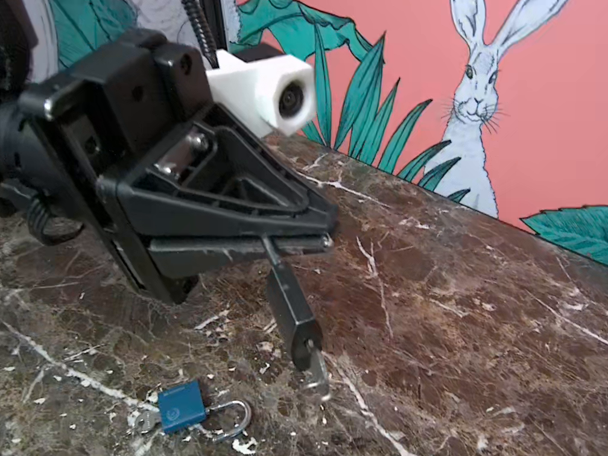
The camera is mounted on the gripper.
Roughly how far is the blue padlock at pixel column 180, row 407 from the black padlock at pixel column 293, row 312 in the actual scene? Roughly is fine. 26 centimeters
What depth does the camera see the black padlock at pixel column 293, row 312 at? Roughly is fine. 14 centimeters
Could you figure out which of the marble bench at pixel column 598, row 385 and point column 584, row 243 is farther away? Point column 584, row 243
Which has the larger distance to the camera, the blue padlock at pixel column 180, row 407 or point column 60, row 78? The blue padlock at pixel column 180, row 407
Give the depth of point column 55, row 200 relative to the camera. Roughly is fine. 20 centimeters
